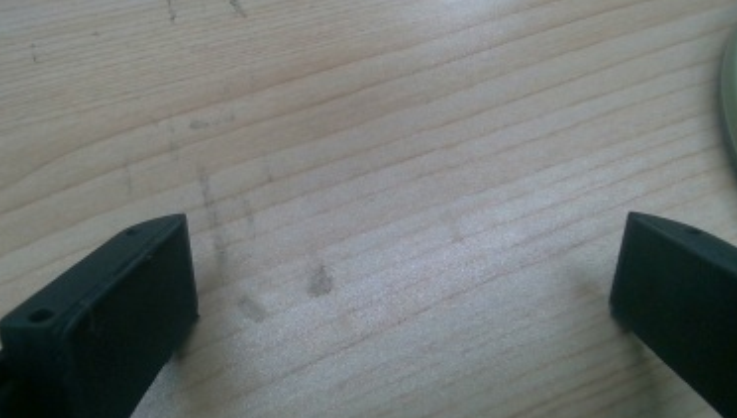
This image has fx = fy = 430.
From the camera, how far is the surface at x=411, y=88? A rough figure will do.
roughly 5 inches
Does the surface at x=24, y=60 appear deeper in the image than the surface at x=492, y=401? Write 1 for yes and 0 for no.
1
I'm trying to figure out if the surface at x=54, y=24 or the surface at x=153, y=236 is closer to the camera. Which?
the surface at x=153, y=236
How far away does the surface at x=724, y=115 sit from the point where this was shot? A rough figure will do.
roughly 5 inches
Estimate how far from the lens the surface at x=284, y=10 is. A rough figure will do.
roughly 5 inches
